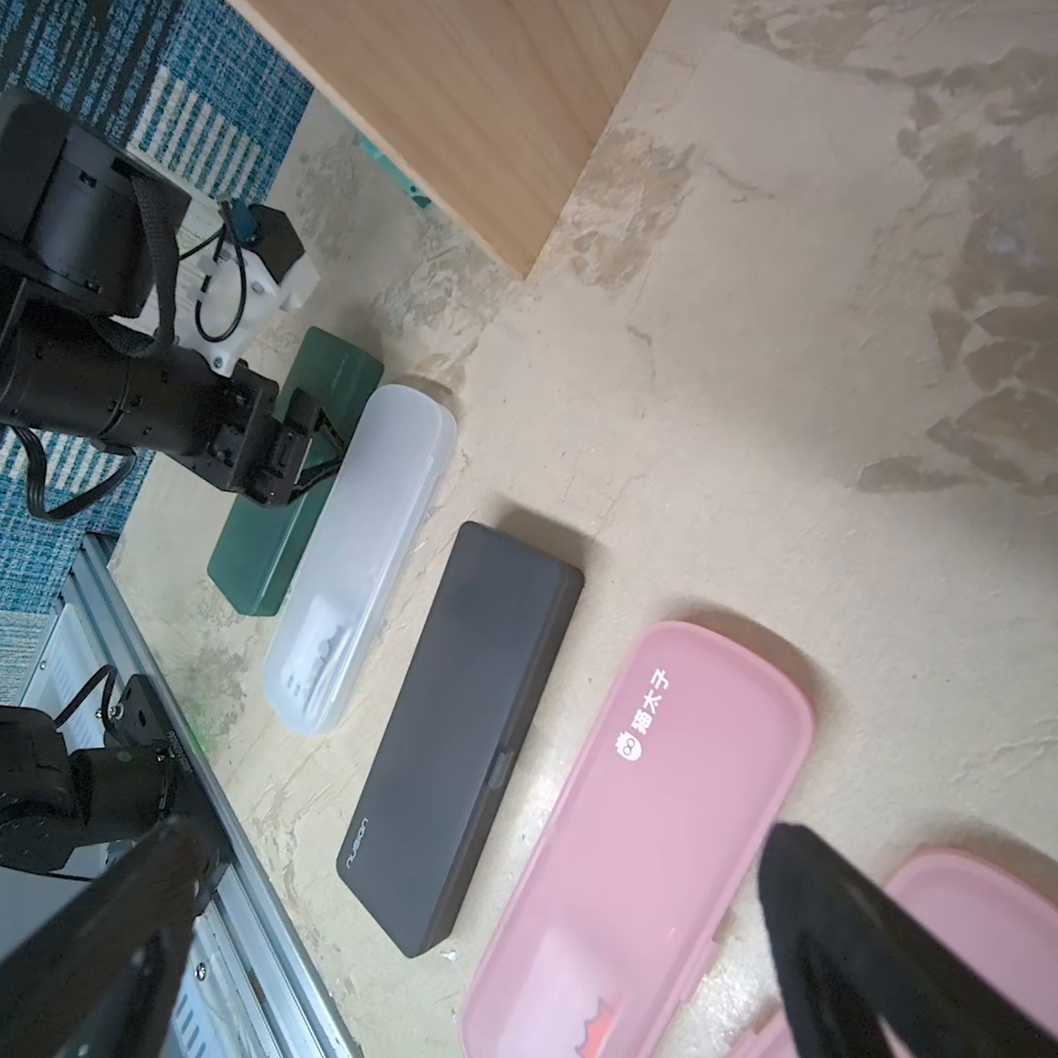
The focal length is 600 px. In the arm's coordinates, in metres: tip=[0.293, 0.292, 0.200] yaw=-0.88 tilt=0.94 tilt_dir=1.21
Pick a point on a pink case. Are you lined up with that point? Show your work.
Pink case: at (597, 957)
Spot straight below the gripper: (733, 791)
Gap right in the picture ≈ -0.062 m
Gap up in the picture ≈ -0.063 m
Picture right, in the arm's axes = (cos(yaw), sin(yaw)) = (cos(-0.88), sin(-0.88)) = (0.637, -0.771)
Picture up, in the arm's axes = (-sin(yaw), cos(yaw)) = (0.771, 0.637)
Move = gap right * picture right + gap up * picture up = -0.062 * (0.637, -0.771) + (-0.063) * (0.771, 0.637) = (-0.088, 0.008) m
Target = tip + move = (0.293, 0.292) + (-0.088, 0.008) = (0.205, 0.300) m
Length of the move = sqrt((-0.088)^2 + 0.008^2) = 0.088 m
Lined up (within 0.02 m)? 0.088 >= 0.02, so no
